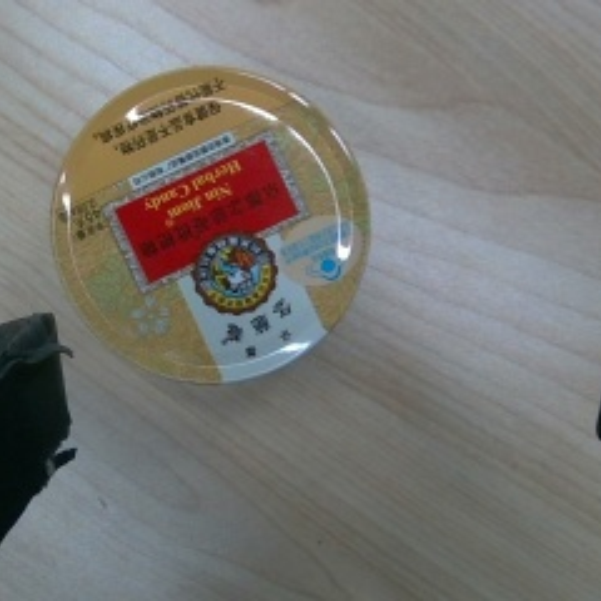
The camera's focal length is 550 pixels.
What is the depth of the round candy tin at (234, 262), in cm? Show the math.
Real span ≈ 6.7 cm
Opposite edges: (122, 93), (296, 354)
Span in pixels = √((296 − 122)² + (354 − 93)²) = 314 px
Depth = focal length × real span / span in pixels = 550 × 6.7 / 314 = 11.7 cm
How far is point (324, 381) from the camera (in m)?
0.143
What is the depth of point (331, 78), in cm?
14.2
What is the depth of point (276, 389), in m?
0.142
